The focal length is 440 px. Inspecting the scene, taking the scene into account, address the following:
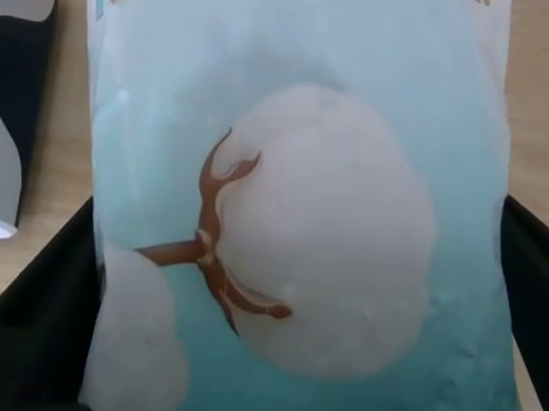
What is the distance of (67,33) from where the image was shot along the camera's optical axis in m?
0.179

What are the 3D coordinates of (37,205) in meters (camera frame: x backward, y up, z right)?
(-0.160, 0.000, -0.087)

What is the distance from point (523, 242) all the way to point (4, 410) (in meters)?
0.101

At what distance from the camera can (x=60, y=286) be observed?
0.272ft

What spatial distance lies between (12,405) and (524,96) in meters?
0.169

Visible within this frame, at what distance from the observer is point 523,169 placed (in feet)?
0.481

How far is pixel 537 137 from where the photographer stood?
5.85 inches

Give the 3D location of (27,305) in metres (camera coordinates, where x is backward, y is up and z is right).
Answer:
(-0.080, -0.019, -0.046)

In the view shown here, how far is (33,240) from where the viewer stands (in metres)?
0.157

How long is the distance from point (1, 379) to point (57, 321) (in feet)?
0.044

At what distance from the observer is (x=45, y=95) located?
0.172m

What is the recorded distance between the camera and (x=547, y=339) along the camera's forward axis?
87mm

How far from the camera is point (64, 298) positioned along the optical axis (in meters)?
0.081

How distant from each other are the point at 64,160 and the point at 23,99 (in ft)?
0.083

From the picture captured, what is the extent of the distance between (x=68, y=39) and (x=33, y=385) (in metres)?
0.154

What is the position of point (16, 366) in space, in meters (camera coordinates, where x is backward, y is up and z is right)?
(-0.068, -0.026, -0.041)

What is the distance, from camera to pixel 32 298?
0.266ft
